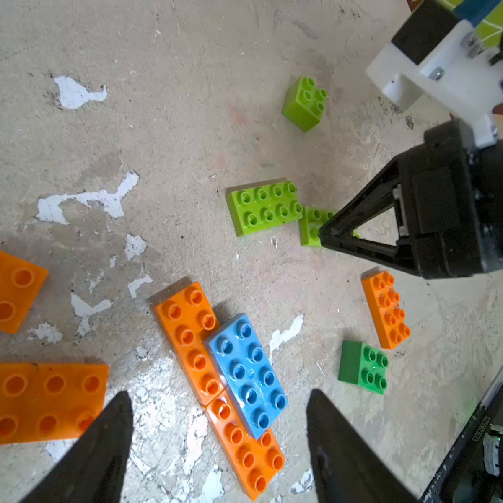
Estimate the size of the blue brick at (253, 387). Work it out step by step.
Actual size ≈ 6.4 cm
Edges: (223, 325), (271, 423)
Apparent size = √((271 - 223)² + (423 - 325)²) = 109 px
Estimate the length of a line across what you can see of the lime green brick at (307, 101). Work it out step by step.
Actual size ≈ 3.7 cm
Edges: (291, 121), (318, 88)
Apparent size = √((318 - 291)² + (121 - 88)²) = 43 px
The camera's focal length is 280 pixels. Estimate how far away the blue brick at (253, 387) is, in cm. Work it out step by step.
Distance = focal length · actual size / apparent size = 280 · 6.4 / 109 = 16.4 cm
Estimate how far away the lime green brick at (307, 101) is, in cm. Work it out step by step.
Distance = focal length · actual size / apparent size = 280 · 3.7 / 43 = 24.1 cm
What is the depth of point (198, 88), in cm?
22.3
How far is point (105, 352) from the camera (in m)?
0.16
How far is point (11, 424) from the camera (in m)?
0.13
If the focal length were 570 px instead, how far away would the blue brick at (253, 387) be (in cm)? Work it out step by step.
Distance = focal length · actual size / apparent size = 570 · 6.4 / 109 = 33.5 cm
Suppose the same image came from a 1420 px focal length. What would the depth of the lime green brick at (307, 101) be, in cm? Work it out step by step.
Distance = focal length · actual size / apparent size = 1420 · 3.7 / 43 = 122.2 cm
